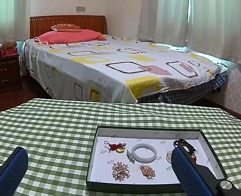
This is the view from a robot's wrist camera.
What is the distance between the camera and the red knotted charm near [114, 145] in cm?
The estimated depth of the red knotted charm near [114, 145] from the camera is 46.6 centimeters.
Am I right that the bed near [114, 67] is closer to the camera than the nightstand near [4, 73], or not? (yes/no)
Yes
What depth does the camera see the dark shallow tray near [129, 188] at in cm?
The dark shallow tray near [129, 188] appears at a camera distance of 32.1 centimeters.
